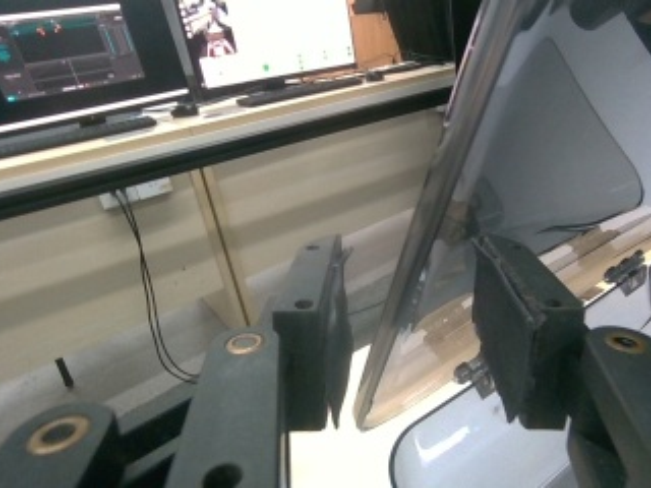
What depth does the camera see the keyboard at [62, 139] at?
Roughly 4.2 feet.
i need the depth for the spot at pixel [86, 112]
Roughly 4.6 feet.
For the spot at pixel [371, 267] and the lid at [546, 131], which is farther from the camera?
The spot at pixel [371, 267].
